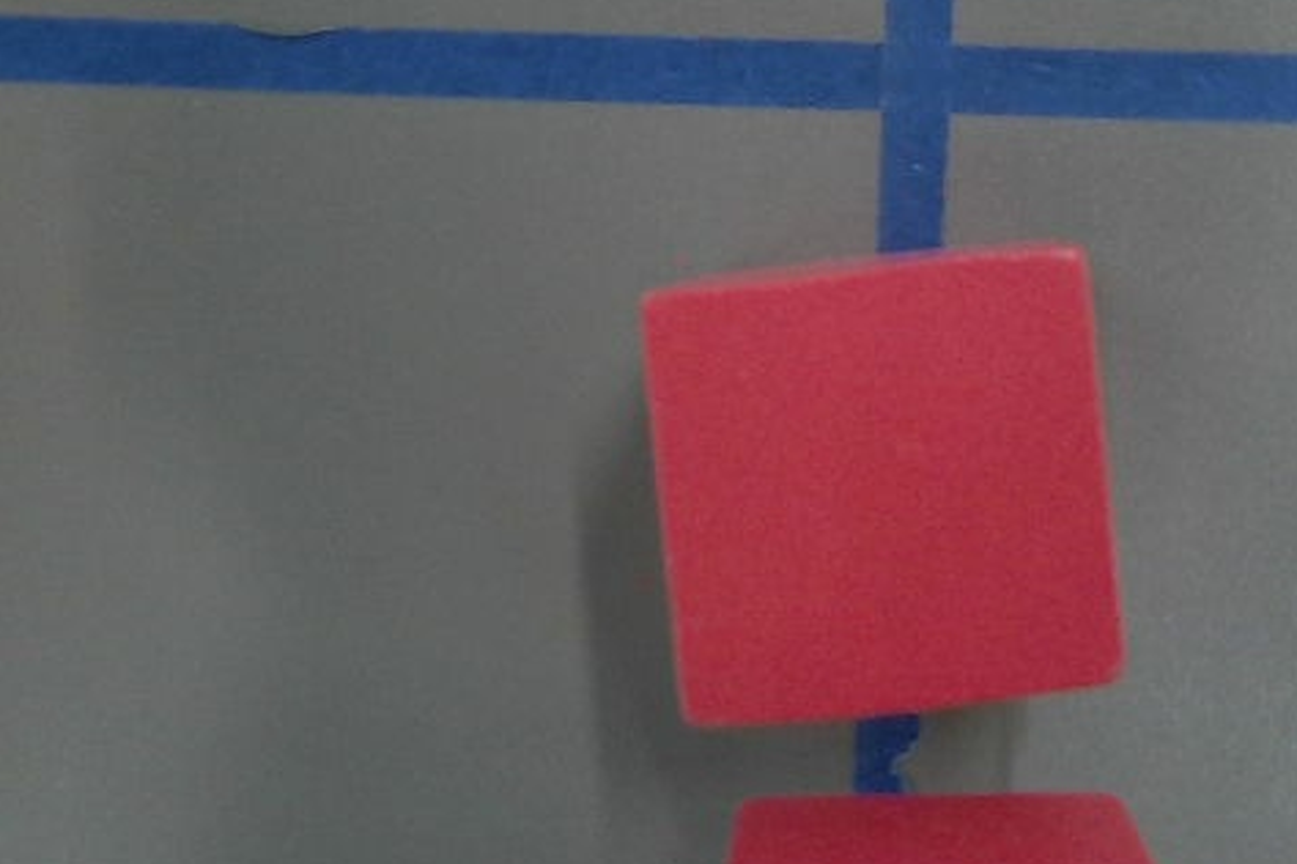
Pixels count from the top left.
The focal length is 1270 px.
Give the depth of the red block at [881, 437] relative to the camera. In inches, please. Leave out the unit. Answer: 5.5
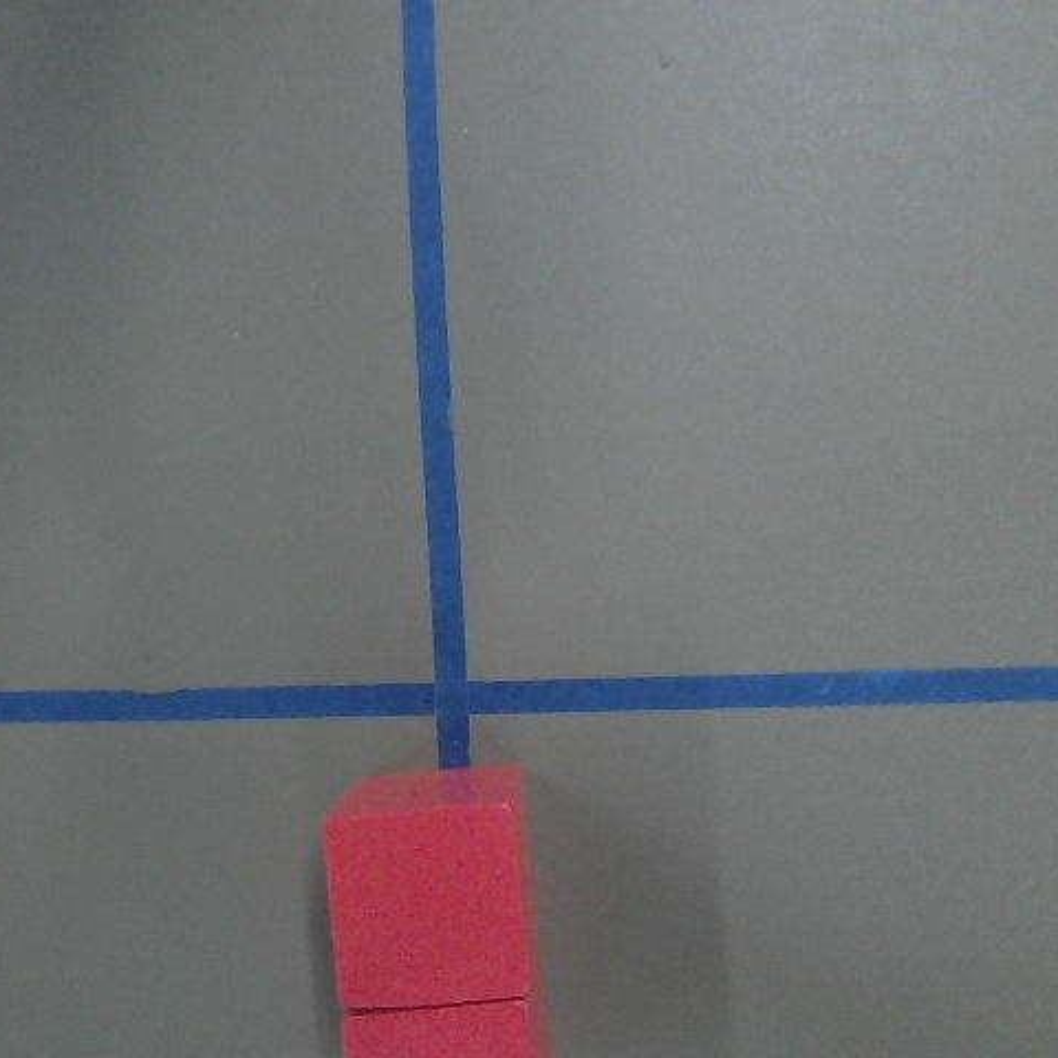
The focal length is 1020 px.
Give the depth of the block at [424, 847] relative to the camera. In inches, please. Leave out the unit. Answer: 10.5
